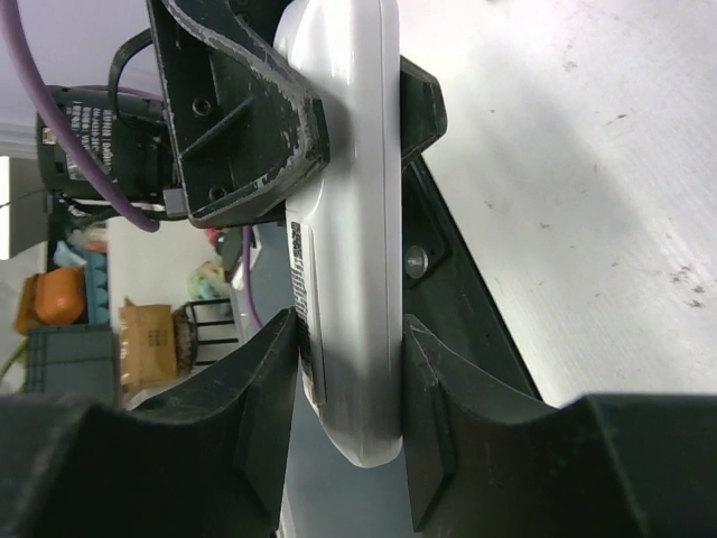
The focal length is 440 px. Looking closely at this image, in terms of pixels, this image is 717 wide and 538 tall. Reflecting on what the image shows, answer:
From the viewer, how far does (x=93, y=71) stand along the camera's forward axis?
20.93 inches

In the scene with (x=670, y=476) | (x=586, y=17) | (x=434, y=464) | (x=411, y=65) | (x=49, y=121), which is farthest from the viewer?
(x=586, y=17)

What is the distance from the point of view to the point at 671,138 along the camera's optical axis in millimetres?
234

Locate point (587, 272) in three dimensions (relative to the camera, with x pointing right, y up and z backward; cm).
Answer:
(14.5, -0.3, -27.4)

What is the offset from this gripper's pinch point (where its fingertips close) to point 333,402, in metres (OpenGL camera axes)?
(-0.004, -0.020, 0.024)

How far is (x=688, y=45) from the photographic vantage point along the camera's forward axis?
228 mm

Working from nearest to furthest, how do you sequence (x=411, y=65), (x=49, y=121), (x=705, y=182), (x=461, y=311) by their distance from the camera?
(x=411, y=65) → (x=49, y=121) → (x=705, y=182) → (x=461, y=311)

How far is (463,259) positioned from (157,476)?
0.336 meters

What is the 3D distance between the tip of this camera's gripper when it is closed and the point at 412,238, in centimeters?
27.0

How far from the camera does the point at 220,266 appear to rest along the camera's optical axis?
2.402 metres

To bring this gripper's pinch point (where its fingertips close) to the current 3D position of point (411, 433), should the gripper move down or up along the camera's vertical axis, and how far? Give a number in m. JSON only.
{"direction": "down", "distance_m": 0.023}

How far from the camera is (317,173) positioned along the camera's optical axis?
10.3 cm

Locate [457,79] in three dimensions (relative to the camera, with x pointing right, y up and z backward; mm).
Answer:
(86, 159, -370)

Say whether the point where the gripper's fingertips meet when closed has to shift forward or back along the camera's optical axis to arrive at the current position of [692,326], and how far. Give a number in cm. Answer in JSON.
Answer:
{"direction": "forward", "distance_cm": 7.7}

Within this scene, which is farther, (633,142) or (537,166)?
(537,166)

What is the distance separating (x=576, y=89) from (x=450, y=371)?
0.859 feet

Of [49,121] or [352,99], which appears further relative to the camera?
[49,121]

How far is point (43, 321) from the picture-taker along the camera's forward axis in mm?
2054

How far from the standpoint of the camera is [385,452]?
12.4cm

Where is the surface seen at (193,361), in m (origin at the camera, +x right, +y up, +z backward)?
(-0.751, -0.433, -2.026)

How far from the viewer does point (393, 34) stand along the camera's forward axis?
3.69 inches

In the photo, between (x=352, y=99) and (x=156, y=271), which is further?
(x=156, y=271)

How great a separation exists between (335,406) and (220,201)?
70mm

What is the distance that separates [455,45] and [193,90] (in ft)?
0.965

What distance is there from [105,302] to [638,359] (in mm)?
2357

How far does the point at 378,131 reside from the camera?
9.8 cm

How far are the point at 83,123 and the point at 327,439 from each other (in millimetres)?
464
